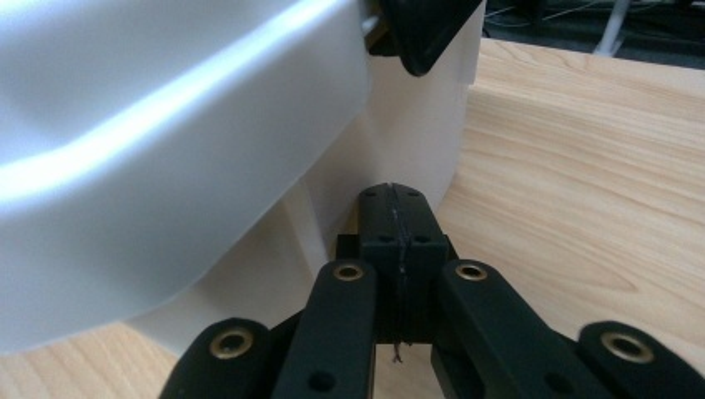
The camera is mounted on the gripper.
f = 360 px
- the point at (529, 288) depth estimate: 15 centimeters.
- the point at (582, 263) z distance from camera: 16 centimeters.
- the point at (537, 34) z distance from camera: 149 centimeters.
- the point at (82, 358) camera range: 16 centimeters.
